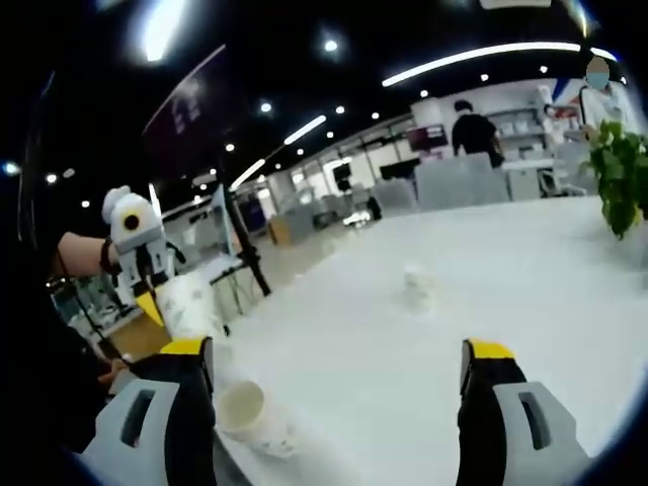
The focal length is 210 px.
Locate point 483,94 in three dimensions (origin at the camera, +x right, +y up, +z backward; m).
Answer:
(3.096, 3.162, -2.793)

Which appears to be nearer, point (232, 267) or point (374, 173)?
point (232, 267)

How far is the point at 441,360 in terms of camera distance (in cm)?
24.8

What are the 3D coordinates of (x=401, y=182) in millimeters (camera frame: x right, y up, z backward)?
(646, 617, -1944)

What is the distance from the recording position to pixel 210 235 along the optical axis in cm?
489.8

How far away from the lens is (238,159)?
4.887 meters

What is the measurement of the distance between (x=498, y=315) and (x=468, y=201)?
835 mm

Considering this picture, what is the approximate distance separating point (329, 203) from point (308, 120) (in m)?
2.136

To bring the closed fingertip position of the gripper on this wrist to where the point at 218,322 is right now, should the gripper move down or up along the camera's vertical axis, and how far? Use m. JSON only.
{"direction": "down", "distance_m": 0.021}

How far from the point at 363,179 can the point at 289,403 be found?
5.591m

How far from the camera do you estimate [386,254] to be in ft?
2.354

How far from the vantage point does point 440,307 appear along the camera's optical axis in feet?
1.189

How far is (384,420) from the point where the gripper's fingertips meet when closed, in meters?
0.175

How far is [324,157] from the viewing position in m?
5.397

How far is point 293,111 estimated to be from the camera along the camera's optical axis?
145.76 inches

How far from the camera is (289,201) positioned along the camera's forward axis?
542.2 centimetres

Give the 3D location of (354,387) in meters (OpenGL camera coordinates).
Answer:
(0.030, -0.202, -0.261)

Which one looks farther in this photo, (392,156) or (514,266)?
(392,156)

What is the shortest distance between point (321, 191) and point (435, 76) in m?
4.075

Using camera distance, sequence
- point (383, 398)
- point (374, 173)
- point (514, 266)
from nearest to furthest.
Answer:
point (383, 398)
point (514, 266)
point (374, 173)

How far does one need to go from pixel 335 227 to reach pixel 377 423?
5233mm

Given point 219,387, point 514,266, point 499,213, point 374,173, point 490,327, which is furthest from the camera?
point 374,173

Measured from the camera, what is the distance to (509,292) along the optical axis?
0.302 metres

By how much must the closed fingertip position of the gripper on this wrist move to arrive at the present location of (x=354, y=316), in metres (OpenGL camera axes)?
(0.033, -0.093, -0.313)

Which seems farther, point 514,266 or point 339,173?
point 339,173

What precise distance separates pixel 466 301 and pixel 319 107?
4630 mm

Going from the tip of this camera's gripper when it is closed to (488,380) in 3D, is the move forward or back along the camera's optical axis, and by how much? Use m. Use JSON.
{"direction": "back", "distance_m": 0.069}
